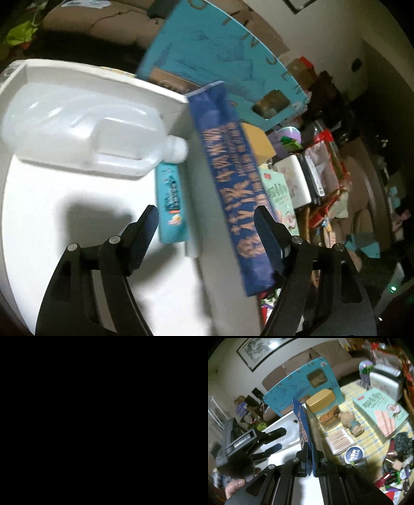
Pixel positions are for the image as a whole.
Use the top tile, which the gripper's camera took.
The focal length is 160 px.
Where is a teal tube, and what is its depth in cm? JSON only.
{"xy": [171, 201], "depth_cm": 21.1}
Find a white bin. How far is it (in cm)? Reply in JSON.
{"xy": [85, 79], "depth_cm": 12.5}
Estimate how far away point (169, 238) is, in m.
0.190
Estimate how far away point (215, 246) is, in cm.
19.5
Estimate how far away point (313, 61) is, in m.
1.478
